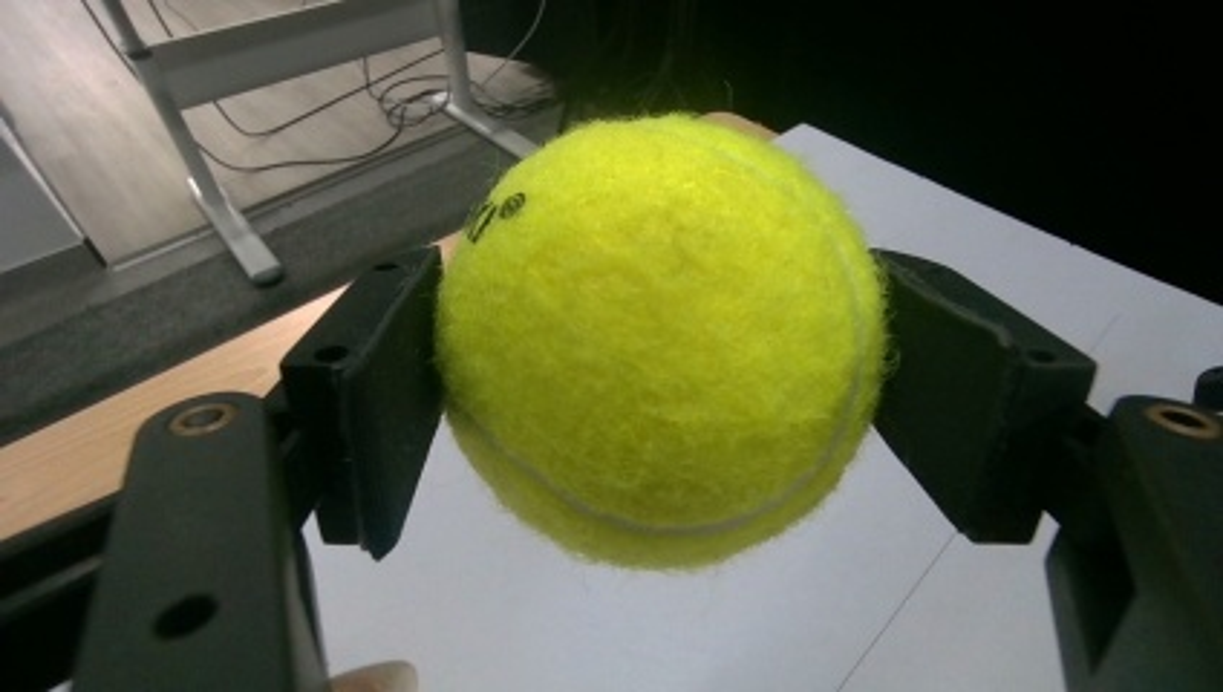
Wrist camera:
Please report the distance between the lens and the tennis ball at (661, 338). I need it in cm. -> 8.3 cm
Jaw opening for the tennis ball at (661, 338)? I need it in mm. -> 69 mm
